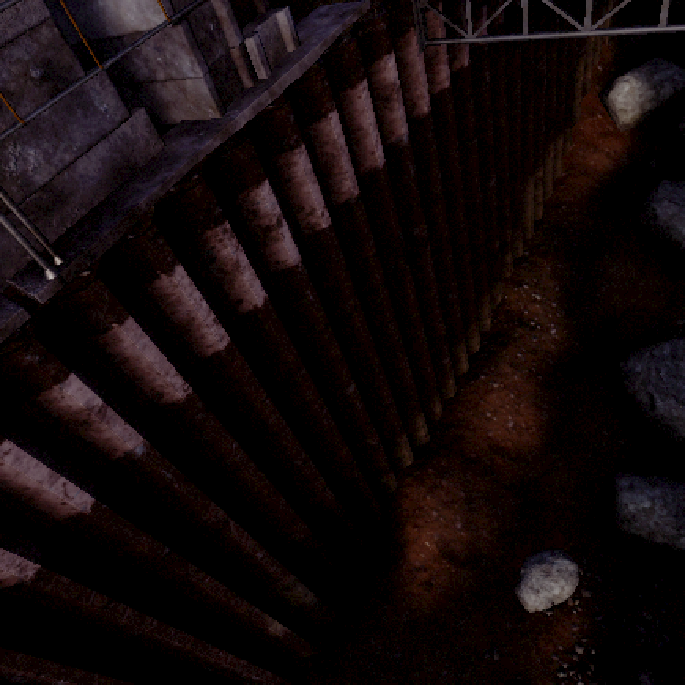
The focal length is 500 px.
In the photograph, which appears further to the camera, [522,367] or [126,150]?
[522,367]

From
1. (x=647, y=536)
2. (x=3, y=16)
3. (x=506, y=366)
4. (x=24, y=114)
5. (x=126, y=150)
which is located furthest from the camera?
(x=506, y=366)

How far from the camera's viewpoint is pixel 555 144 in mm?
9810

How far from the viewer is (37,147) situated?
299 centimetres

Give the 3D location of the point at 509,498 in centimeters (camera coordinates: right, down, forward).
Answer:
(254, 237, 832)

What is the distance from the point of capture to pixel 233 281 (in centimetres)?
396

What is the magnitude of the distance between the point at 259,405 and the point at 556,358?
254 inches

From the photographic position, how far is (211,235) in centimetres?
360

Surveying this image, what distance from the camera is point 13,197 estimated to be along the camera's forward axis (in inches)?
117

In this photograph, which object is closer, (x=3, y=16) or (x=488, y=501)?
(x=3, y=16)

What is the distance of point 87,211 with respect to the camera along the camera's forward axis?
3417 mm

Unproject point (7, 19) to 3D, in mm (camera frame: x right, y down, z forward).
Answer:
(-1969, -1898, 2643)

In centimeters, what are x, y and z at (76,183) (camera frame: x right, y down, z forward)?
(-187, -112, 329)

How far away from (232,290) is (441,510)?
548 centimetres

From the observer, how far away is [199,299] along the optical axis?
11.9ft

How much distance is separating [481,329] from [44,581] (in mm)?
7934

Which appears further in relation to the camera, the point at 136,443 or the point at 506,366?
the point at 506,366

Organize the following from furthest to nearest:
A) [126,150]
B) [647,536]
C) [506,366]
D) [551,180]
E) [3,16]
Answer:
[551,180], [506,366], [647,536], [126,150], [3,16]

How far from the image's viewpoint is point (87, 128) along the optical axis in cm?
321

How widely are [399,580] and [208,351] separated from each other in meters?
5.44

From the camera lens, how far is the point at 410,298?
21.5 ft

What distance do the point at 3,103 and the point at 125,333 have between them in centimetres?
158

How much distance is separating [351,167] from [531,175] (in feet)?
18.0
